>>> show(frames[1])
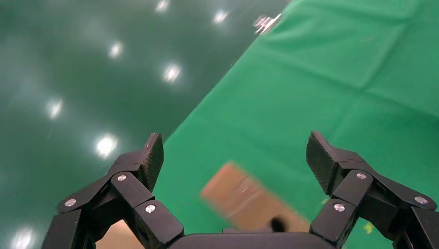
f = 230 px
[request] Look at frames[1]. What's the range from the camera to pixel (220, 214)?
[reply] 0.441 meters
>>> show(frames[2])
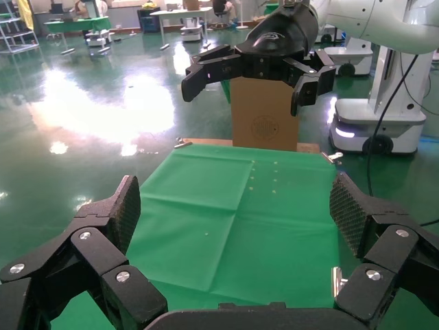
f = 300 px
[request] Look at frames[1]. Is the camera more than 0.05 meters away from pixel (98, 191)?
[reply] yes
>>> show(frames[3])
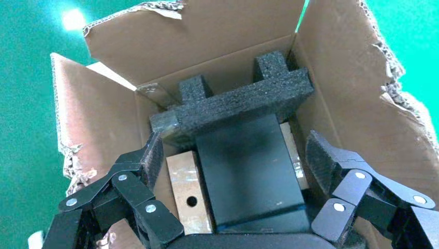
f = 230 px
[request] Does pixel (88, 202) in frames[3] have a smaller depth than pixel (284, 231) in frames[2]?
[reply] yes
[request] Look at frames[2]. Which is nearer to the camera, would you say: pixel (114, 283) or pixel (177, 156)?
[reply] pixel (114, 283)
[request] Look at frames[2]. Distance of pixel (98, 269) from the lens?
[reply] 0.090 meters
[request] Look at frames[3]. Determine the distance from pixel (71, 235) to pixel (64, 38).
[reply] 0.476 meters
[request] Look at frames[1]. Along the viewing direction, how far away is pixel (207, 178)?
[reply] 0.478 meters
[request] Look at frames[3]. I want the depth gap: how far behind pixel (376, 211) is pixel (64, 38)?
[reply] 0.327 meters
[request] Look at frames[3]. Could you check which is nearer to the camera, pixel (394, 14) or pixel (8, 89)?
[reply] pixel (394, 14)
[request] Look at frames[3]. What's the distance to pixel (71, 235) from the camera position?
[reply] 0.077 meters
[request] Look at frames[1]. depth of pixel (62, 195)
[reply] 0.518 meters
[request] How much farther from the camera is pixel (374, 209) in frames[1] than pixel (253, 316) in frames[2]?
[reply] 0.031 meters
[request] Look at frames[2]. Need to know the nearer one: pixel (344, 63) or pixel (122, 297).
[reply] pixel (122, 297)
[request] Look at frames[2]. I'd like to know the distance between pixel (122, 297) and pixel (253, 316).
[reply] 0.035 meters
